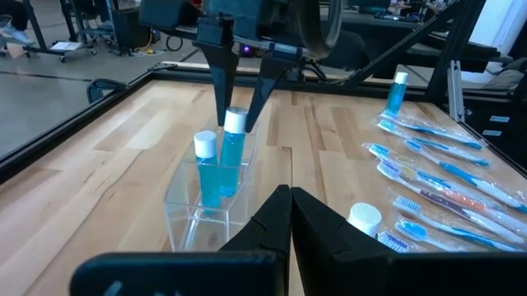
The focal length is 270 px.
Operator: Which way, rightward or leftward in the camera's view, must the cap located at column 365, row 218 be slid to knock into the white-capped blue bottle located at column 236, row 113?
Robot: leftward
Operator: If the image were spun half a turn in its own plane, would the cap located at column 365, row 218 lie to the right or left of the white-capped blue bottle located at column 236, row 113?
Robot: left
